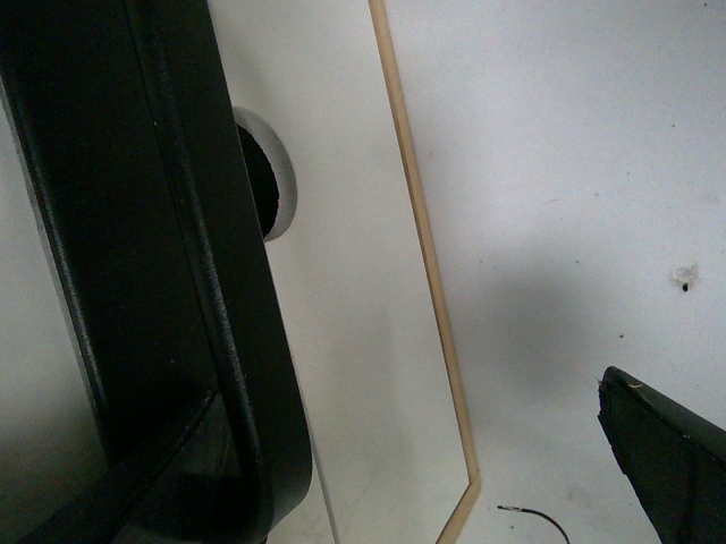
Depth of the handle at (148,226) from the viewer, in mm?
Roughly 81 mm from the viewpoint.
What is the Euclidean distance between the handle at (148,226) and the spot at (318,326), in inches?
Roughly 2.8 in in a straight line.
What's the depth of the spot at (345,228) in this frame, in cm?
It's 16.4 cm away.
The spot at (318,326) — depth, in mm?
The spot at (318,326) sits about 143 mm away.
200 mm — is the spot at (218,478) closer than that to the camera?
yes
